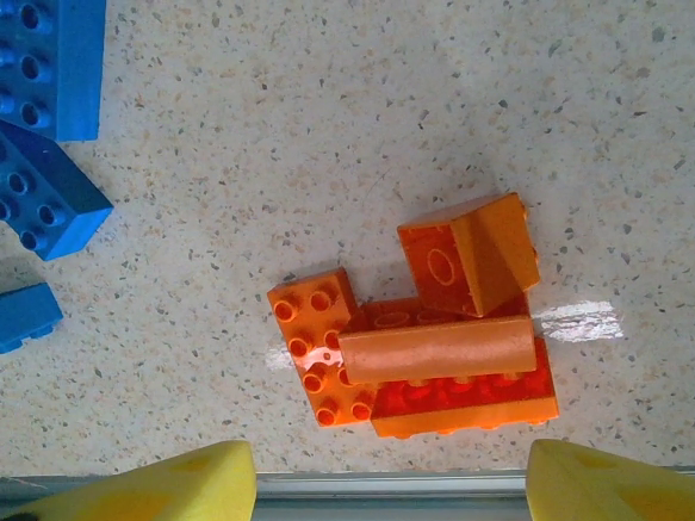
If a grasp were aimed at the exact centre of this view, on which side of the orange lego at 472,259 would the gripper close, right or left? Left.
If we cropped this photo down to only its left half, would the orange lego at 472,259 still be in it? No.
Nudging the blue lego at 51,38 sideways with fingers on its right side in the camera's view: away from the gripper or toward the gripper? Away from the gripper.
To crop this photo so the blue lego at 51,38 is cut out but the bright orange plastic brick at 446,404 stays in, which side should be trimmed: right or left? Left.
